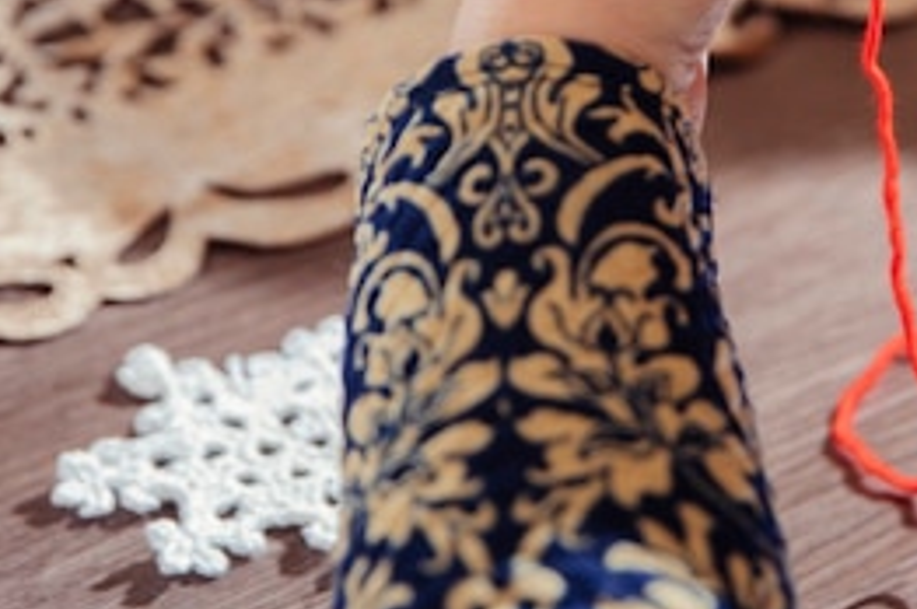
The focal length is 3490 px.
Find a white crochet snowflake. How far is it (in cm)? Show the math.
Pixel: (222, 453)
Opposite edges: (64, 509), (341, 404)
Size in the image = √((341 − 64)² + (509 − 404)²) = 296 px
Actual size ≈ 6.2 cm
Depth = focal length × actual size ÷ size in the image = 3490 × 6.2 ÷ 296 = 73.1 cm
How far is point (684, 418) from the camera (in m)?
0.60
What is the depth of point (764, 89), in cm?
83.5
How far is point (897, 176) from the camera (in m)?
0.78
